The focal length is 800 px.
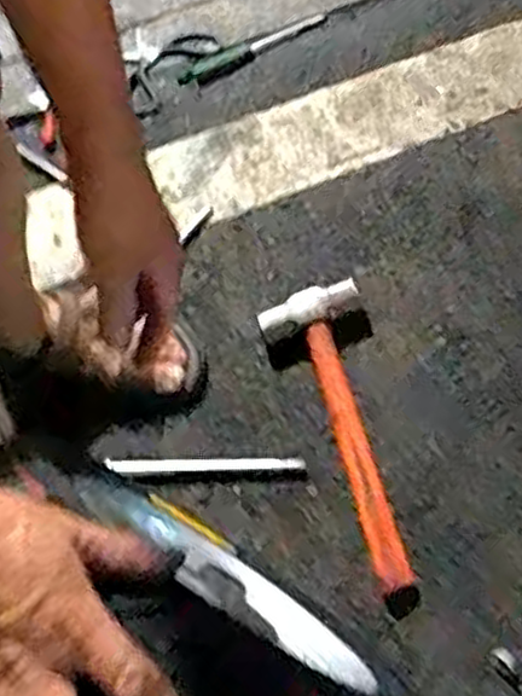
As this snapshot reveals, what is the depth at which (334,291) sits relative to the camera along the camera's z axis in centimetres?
90.4

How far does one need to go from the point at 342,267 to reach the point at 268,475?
25.1cm

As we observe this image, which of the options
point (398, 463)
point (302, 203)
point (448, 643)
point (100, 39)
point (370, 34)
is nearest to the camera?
point (100, 39)

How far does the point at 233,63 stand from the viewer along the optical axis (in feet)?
3.740

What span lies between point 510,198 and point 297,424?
0.385 metres

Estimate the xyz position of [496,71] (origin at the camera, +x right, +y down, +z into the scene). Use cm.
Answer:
(31.9, -37.2, 101.6)

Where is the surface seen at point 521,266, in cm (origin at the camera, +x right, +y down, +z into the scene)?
(30.8, -9.3, 91.8)

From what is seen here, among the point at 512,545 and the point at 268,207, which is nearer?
the point at 512,545

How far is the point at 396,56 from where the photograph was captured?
1082mm

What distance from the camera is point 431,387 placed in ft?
2.907

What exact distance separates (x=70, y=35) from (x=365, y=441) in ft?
1.777

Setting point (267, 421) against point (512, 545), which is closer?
point (512, 545)

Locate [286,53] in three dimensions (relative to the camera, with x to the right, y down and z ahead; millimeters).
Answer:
(35, -431, 1134)

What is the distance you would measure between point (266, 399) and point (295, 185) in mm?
285

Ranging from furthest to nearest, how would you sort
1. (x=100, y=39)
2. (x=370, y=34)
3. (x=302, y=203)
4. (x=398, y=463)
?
1. (x=370, y=34)
2. (x=302, y=203)
3. (x=398, y=463)
4. (x=100, y=39)

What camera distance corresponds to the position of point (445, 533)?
818 mm

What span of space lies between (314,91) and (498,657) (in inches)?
28.22

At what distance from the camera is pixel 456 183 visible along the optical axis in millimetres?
987

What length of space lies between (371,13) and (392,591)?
2.636ft

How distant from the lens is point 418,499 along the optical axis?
0.841 meters

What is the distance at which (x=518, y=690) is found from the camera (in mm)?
758

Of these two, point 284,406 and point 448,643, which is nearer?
point 448,643

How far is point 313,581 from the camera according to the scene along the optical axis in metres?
0.835
